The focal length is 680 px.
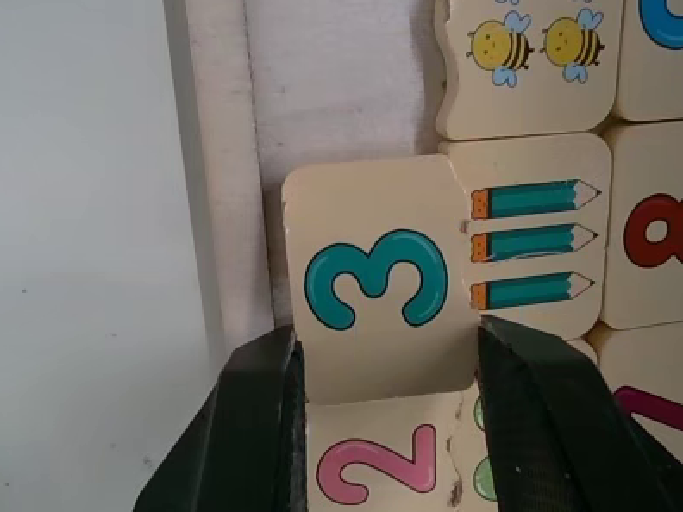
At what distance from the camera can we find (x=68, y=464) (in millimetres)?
110

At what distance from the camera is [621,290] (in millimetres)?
115

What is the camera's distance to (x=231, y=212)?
0.100 m

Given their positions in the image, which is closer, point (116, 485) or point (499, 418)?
point (499, 418)

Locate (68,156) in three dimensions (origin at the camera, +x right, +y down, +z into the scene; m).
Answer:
(-0.039, -0.014, 0.096)

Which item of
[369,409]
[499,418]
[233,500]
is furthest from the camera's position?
[369,409]

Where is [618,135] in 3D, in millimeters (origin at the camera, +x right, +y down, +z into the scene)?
(43, -19, 108)

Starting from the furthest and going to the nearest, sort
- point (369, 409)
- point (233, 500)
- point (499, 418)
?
point (369, 409) > point (499, 418) > point (233, 500)

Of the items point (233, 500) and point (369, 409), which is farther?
point (369, 409)

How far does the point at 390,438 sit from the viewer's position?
11.5 centimetres

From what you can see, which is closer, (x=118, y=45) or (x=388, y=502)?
(x=118, y=45)

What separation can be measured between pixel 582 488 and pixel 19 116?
0.084m

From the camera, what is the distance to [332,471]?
11.4cm

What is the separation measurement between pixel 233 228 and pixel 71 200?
24mm

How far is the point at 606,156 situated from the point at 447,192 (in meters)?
0.028

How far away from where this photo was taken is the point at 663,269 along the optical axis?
0.116m

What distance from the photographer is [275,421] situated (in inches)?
2.80

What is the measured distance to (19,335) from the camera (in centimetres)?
10.2

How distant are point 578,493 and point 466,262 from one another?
5.0 cm

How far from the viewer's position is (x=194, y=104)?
0.095m

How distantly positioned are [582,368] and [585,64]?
4.8 cm

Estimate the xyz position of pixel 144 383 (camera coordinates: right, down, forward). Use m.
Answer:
(-0.031, 0.020, 0.108)

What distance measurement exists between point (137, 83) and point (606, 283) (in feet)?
0.264
